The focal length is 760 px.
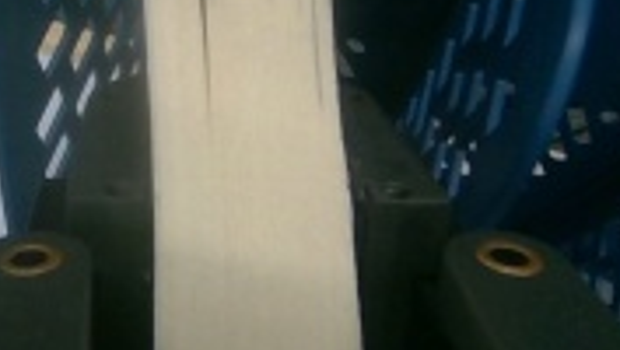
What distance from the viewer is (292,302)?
0.246 feet

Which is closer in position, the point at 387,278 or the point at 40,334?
the point at 40,334

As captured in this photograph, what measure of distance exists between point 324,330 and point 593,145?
22.9 cm

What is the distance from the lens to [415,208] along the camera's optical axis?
0.082 metres

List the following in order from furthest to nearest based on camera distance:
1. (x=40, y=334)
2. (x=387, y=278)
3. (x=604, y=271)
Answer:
1. (x=604, y=271)
2. (x=387, y=278)
3. (x=40, y=334)

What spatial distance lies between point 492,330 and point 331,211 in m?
0.018

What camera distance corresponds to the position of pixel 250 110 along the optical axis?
0.252ft

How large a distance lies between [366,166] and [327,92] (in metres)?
0.012

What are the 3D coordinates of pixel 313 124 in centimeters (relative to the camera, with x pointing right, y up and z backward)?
(0.0, 0.5, -7.8)

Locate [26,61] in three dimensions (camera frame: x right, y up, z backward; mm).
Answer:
(-51, 20, -131)

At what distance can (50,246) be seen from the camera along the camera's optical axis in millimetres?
72

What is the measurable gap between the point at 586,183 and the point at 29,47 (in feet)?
0.771

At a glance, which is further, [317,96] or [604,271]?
[604,271]

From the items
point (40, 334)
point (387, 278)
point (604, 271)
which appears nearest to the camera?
point (40, 334)

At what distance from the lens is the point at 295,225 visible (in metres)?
0.076

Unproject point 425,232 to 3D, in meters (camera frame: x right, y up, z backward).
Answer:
(0.011, -0.006, -0.083)

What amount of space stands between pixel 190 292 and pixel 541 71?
6.6cm

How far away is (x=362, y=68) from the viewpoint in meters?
0.264

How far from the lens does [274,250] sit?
0.075m

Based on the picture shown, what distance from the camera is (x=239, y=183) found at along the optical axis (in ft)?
0.249

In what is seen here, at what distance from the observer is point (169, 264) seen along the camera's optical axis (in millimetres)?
73
